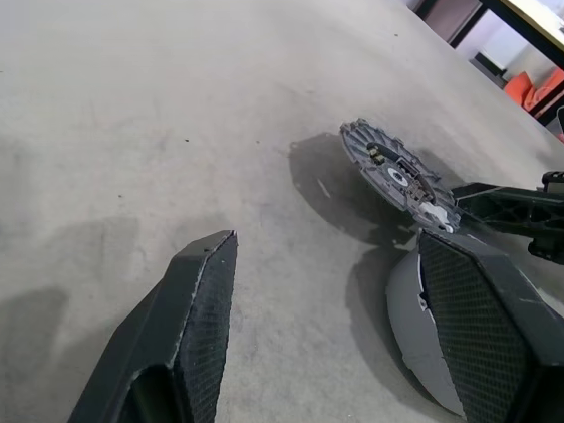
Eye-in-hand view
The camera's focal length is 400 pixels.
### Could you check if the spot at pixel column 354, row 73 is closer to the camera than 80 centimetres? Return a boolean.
true

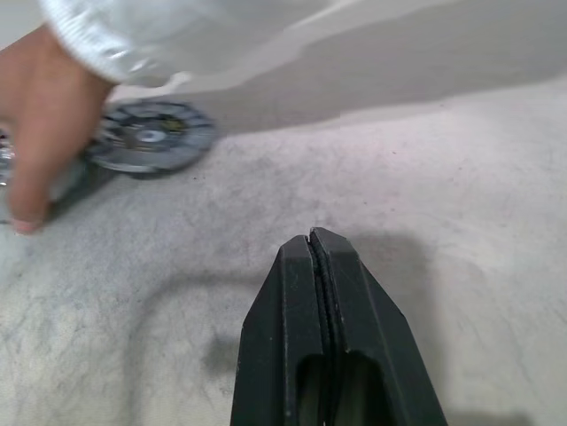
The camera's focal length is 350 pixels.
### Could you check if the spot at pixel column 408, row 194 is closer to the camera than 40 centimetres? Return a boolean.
true

